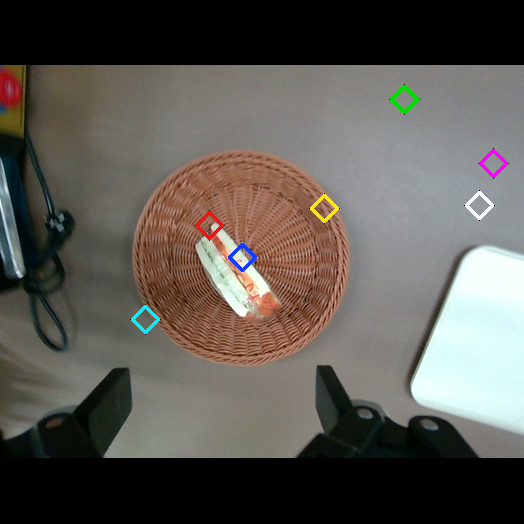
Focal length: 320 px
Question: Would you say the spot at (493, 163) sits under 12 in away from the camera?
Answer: no

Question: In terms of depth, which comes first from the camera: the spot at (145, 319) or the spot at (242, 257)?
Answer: the spot at (242, 257)

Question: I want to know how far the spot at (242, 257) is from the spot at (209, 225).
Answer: 3.9 in

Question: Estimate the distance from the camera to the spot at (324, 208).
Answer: 16.1 in

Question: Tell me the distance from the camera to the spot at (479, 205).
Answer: 17.7 in

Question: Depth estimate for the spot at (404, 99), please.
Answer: 16.9 in

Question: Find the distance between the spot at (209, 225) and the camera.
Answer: 18.2 in

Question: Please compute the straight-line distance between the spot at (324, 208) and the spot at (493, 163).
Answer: 9.9 in

